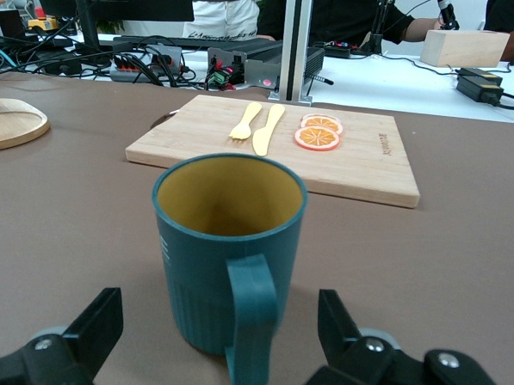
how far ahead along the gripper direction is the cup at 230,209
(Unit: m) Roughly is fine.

0.07 m

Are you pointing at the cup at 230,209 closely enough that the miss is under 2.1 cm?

Nope

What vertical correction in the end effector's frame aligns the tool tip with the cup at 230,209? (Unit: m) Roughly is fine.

Up by 0.04 m

